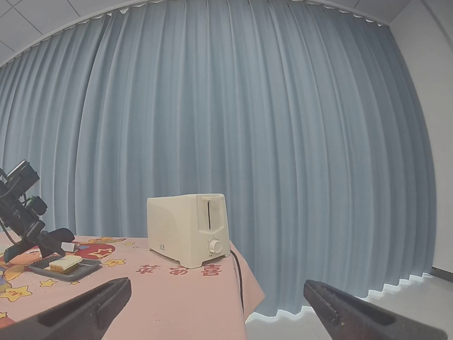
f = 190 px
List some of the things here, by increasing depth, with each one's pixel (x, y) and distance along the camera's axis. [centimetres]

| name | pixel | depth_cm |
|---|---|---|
| bread slice | [66, 264] | 31.4 |
| gray tray | [86, 267] | 34.4 |
| white toaster | [191, 230] | 38.7 |

